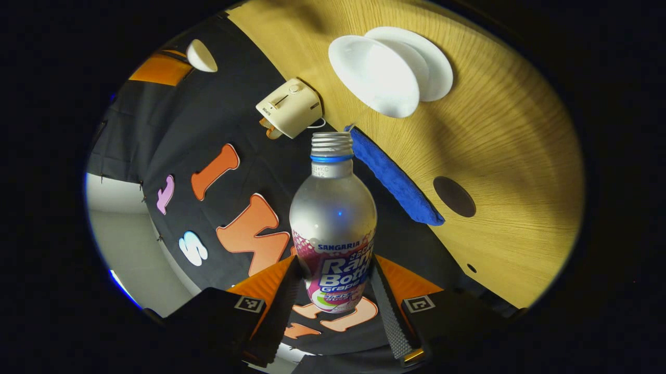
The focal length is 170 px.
| range to the surface at (x=447, y=265) | 47.1 centimeters |
| 3D dist the surface at (x=203, y=244) to the surface at (x=337, y=165) | 84.8 centimeters |
| estimated depth of the surface at (x=337, y=165) | 9.2 centimeters |
| farther item, the surface at (x=357, y=246) vs the surface at (x=471, y=176) | the surface at (x=471, y=176) |
| depth reading for the surface at (x=229, y=204) | 57.1 centimeters |
| camera-to-surface at (x=322, y=120) distance | 62.1 centimeters |
